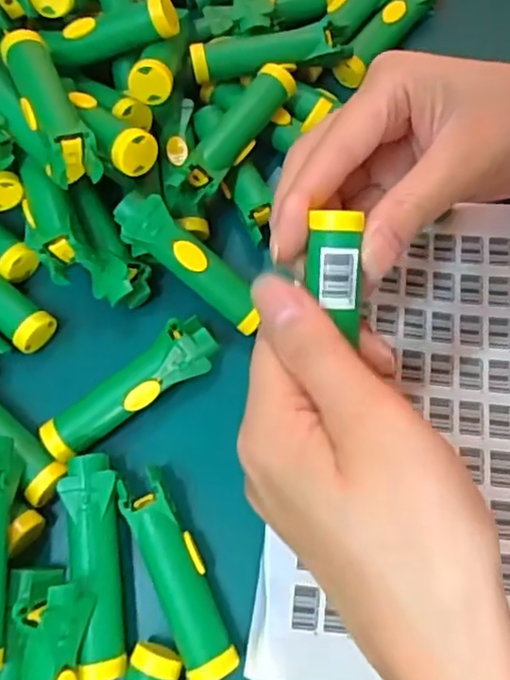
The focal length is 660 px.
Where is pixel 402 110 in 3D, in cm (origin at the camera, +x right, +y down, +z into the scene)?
(5.5, -8.6, 23.2)

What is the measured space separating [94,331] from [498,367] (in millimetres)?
186

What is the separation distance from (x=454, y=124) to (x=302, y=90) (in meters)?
0.117

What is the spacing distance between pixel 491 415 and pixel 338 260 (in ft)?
0.397

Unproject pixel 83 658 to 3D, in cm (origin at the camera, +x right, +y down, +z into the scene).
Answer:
(-6.2, 11.4, 26.3)

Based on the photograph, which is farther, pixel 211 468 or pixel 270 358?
pixel 211 468

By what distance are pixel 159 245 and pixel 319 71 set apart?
5.20 inches

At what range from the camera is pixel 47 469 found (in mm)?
284

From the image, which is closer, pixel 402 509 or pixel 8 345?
pixel 402 509

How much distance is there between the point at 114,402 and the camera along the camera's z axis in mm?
287

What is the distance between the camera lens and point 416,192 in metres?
0.225

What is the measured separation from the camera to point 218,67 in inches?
12.27

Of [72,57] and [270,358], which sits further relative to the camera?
[72,57]

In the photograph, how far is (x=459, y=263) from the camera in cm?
30.8

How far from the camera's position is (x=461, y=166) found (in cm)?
22.5

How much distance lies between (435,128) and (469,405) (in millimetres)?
123

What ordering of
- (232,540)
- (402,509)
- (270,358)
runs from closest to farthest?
1. (402,509)
2. (270,358)
3. (232,540)

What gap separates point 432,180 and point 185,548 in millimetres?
171

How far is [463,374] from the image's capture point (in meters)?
0.294

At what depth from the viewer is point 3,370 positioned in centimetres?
31.5

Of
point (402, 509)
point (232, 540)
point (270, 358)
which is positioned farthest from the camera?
point (232, 540)

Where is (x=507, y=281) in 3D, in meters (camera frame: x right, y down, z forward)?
(0.120, -0.029, 0.303)

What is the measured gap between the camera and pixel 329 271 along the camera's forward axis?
0.712ft
